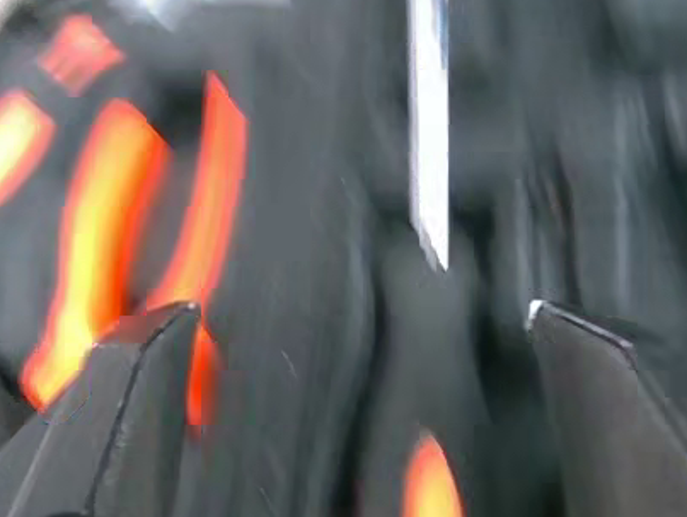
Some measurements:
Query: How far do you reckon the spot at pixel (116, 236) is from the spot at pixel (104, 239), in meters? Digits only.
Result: 0.003
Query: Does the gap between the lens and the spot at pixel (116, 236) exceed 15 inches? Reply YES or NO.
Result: NO.
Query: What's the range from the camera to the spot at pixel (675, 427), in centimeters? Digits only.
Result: 6.9
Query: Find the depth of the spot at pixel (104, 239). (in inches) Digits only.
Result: 6.2
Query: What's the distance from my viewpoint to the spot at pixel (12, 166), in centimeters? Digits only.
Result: 18.2
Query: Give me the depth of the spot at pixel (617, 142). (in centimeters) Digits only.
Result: 14.2
